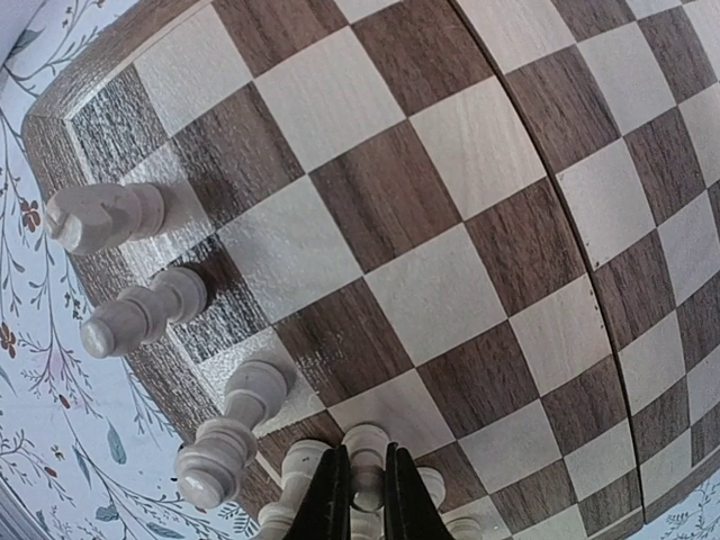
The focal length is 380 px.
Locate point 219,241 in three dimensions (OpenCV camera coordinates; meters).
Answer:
(-0.039, -0.007, 0.101)

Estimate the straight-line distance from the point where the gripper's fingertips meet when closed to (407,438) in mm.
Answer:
22

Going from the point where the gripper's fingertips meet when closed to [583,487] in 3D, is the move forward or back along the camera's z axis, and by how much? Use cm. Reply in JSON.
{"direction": "forward", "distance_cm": 2.1}

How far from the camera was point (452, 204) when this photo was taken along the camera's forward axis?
0.097m

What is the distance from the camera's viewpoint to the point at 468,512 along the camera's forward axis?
0.384 ft

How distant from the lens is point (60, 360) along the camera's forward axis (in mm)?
139

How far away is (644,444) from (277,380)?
5.48 inches

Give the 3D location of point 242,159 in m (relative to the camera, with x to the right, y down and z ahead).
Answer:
(-0.032, -0.029, 0.097)

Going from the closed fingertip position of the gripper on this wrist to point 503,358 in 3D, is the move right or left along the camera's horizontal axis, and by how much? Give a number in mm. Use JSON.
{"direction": "right", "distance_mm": 40}

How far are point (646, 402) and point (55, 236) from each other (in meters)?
0.183

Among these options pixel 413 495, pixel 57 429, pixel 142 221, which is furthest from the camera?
pixel 57 429

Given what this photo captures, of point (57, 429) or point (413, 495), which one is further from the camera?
point (57, 429)

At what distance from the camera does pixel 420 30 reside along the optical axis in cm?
8.8

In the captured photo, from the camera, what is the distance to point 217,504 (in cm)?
6.3

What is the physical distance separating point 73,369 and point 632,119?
24.0cm

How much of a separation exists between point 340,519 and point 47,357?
168 mm

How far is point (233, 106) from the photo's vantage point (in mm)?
94

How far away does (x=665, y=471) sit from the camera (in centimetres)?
11.3

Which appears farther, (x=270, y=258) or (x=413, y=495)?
(x=270, y=258)

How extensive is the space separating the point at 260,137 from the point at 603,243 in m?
0.101

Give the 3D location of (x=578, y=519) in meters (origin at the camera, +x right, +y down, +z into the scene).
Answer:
(0.090, 0.105, 0.118)

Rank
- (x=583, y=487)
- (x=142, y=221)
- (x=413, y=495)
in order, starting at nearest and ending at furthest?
(x=413, y=495)
(x=142, y=221)
(x=583, y=487)

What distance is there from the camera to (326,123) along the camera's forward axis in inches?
3.71

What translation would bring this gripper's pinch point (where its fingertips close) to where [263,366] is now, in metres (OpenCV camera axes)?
(-0.029, -0.024, 0.012)

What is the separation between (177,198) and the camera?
99 millimetres

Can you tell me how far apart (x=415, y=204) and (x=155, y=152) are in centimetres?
7.5
